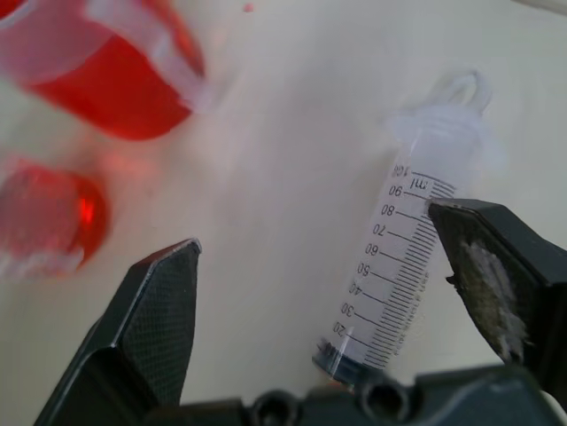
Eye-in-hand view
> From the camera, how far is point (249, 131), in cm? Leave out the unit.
18.4
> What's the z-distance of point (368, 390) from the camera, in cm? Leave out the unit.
5.5
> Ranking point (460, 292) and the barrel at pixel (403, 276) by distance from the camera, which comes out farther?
barrel at pixel (403, 276)
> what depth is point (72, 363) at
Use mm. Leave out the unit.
57
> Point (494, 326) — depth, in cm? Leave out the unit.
7.1
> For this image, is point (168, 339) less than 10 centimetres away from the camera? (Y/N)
Y
